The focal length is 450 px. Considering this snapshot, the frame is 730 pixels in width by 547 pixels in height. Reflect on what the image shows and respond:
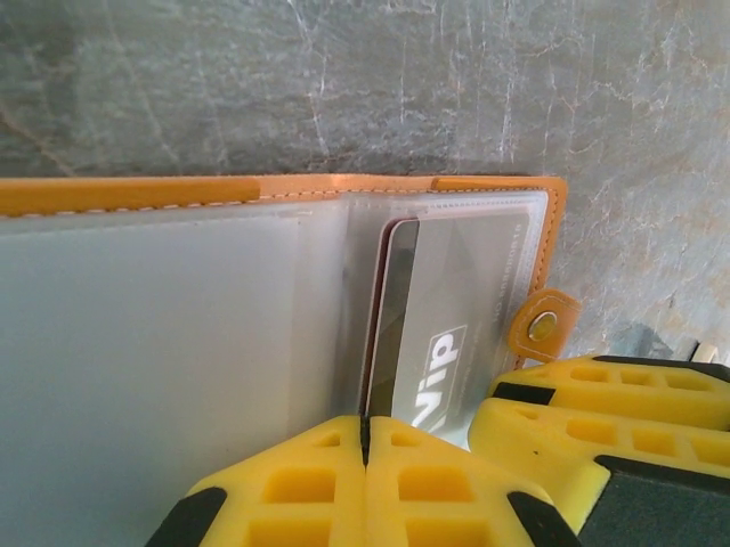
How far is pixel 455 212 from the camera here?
0.317 feet

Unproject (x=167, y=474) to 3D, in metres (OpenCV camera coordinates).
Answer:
(-0.032, 0.033, 0.073)

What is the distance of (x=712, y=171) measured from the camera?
0.817 ft

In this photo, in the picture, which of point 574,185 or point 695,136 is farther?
point 695,136

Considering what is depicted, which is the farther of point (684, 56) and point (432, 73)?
point (684, 56)

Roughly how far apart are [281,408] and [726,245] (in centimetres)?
38.9

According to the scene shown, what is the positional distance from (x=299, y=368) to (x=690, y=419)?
0.103 m

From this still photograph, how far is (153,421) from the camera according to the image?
0.069m

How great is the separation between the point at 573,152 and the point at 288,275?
0.110m

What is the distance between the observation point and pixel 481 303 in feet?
0.374

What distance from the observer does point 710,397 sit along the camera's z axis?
11.4 cm

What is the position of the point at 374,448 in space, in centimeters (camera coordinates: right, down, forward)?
(0.3, 3.0, 7.6)

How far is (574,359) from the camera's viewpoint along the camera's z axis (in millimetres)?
141

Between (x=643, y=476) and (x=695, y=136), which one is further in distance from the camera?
(x=695, y=136)

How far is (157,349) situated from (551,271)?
13.3 cm

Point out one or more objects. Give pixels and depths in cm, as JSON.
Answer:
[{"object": "thin dark-red card", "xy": [386, 245], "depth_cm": 8.5}]

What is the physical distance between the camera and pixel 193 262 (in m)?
0.065

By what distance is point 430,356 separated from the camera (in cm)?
10.5
